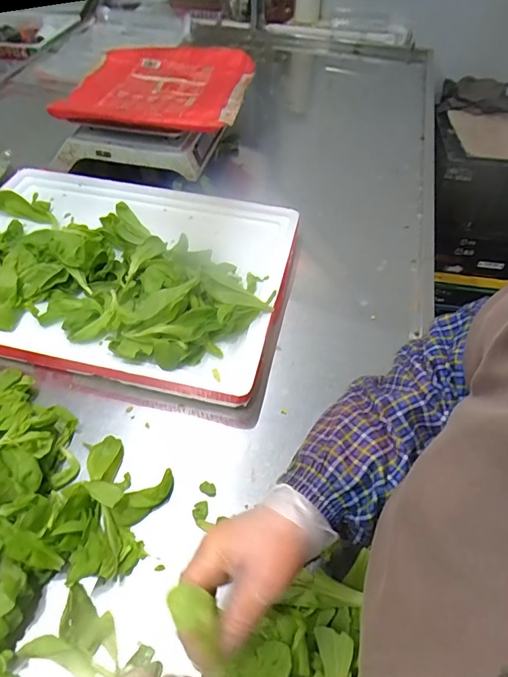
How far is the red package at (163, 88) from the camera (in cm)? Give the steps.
Endpoints: (47, 106), (240, 106)
True size ≈ 36.5 cm
Size in the image = 240 − 47 = 193 px
Focal length ≈ 440 px
Distance from the camera = focal length × true size / size in the image = 440 × 36.5 / 193 = 83.2 cm
